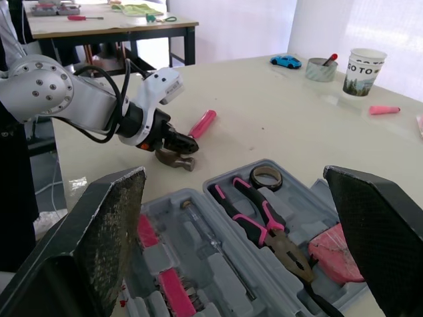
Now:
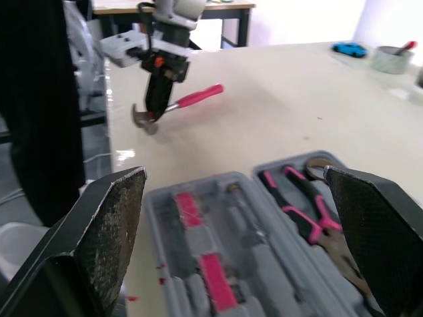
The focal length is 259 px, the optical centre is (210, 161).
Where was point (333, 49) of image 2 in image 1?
[271, 62]
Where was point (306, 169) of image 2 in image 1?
[253, 178]
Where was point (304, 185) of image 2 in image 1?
[251, 193]
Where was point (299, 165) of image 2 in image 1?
[245, 175]
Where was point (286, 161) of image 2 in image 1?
[234, 172]
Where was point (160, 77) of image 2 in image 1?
moved
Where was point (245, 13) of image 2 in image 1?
[189, 31]
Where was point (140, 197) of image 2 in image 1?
on the gripper
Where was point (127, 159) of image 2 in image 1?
[79, 188]
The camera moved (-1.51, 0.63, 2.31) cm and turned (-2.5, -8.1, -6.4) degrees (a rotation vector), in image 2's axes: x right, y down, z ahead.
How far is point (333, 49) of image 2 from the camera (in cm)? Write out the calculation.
Match in image 1: (271, 62)
Lens distortion: small
With the camera's turn undone = (271, 62) rotated by (2.5, 8.1, 6.4) degrees = (325, 54)
Parallax in x = 325 − 333 = -8 px, too small to triangulate
Estimated depth ≈ 73.9 cm
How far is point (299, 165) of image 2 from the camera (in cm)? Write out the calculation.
Match in image 1: (245, 175)
Lens distortion: small
With the camera's turn undone = (245, 175) rotated by (2.5, 8.1, 6.4) degrees = (282, 170)
Parallax in x = 282 − 299 = -17 px
Pixels from centre = 282 − 210 = 72 px
Depth = (focal length × move right − pixels from centre × move ahead) ÷ parallax = (259 × (-1.51) − 72 × 2.31) ÷ (-17) = (-391.09 − 166.32) ÷ (-17) = -557.41 ÷ (-17) = 32.8 cm
